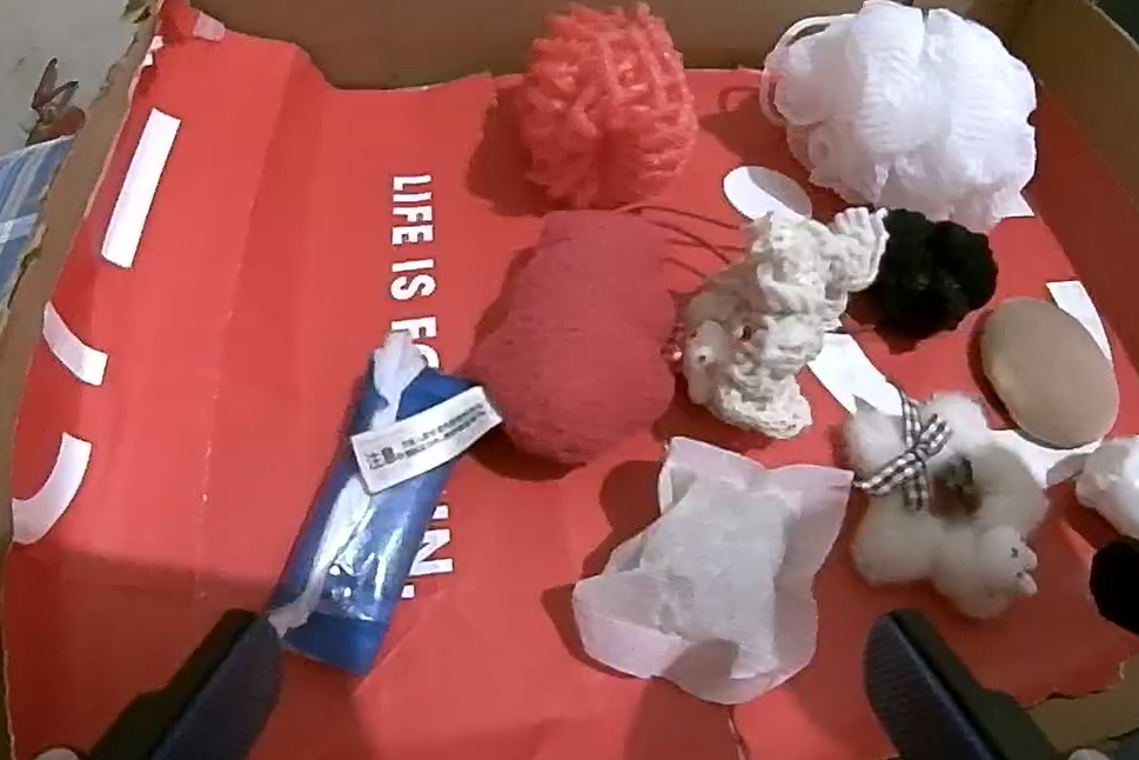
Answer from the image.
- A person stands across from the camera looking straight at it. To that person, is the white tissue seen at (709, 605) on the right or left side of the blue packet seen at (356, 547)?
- left
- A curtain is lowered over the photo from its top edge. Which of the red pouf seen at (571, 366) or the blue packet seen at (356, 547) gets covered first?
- the red pouf
